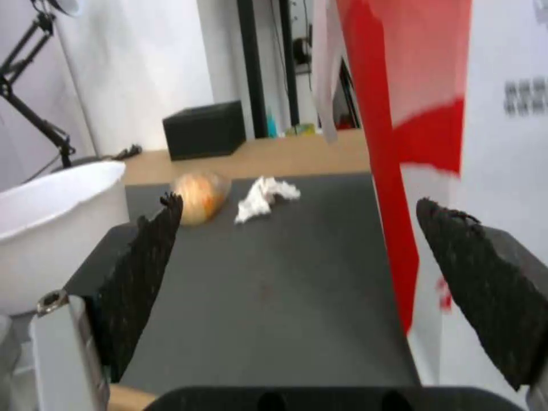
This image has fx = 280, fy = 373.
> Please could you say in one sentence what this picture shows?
The picture shows a view between two dark gripper fingers of a table with a grey mat, a white tub, a crumpled tissue, a rounded orange-and-white item and a red and white printed item.
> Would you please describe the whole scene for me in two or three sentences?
A gripper with dark, rough-surfaced fingers is held open above a table covered by a dark grey mat. On the mat are a crumpled white tissue and a rounded, orange-and-white item that looks wrapped in clear plastic, with a white tub to the left and a red and white printed item to the right. A black box and a black jointed arm can be seen towards the back, against a pale wall.
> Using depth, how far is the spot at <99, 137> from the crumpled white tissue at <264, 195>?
87.1 cm
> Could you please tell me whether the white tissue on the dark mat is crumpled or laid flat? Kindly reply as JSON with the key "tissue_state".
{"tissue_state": "crumpled"}
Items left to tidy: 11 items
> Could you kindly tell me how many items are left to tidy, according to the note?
There are 11 items left to tidy.
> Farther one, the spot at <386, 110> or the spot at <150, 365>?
the spot at <150, 365>
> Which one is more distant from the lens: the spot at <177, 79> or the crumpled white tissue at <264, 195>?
the spot at <177, 79>
